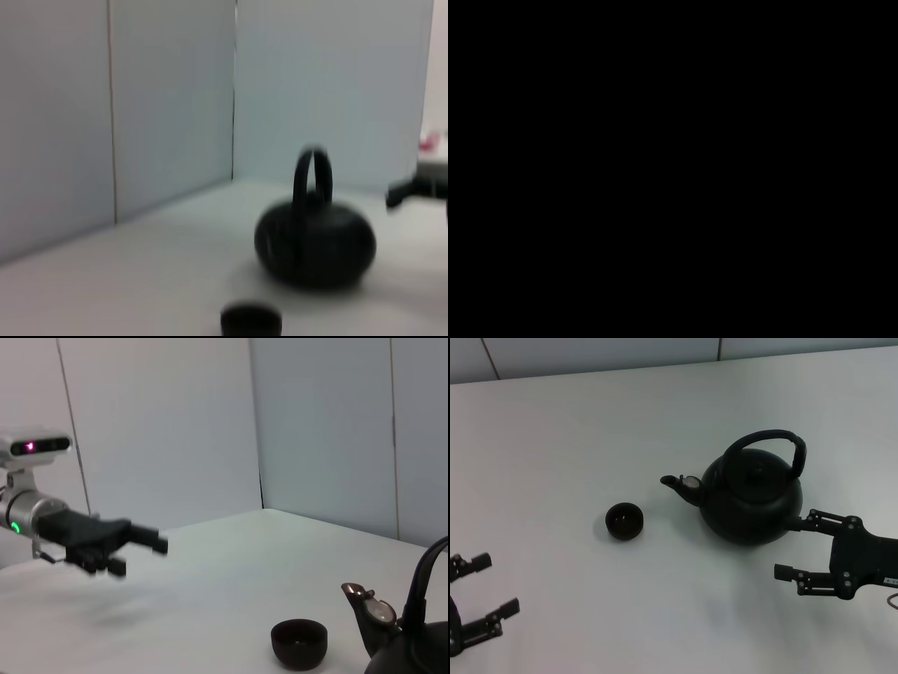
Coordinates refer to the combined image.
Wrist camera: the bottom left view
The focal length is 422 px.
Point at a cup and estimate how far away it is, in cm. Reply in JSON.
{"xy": [299, 642], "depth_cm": 39.7}
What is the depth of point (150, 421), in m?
0.880
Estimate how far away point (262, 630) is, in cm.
45.7
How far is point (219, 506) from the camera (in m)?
0.986
